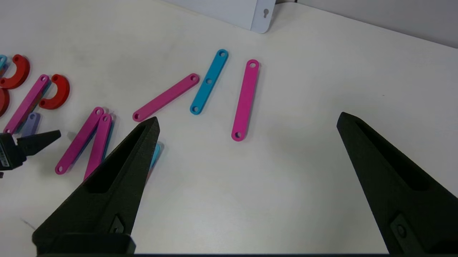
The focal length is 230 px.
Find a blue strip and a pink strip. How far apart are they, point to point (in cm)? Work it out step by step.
Blue strip: pixel (209, 81), depth ~ 38.4 cm
Pink strip: pixel (190, 81), depth ~ 38.4 cm
Offset across the image ~ 3.1 cm
Depth offset = 38.4 - 38.4 = 0.0 cm
Total distance = sqrt(offset across the image**2 + depth offset**2) = sqrt(3.1**2 + 0.0**2) = 3.1 cm
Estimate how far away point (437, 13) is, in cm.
30.8
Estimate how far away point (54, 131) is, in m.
0.364
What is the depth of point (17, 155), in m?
0.315
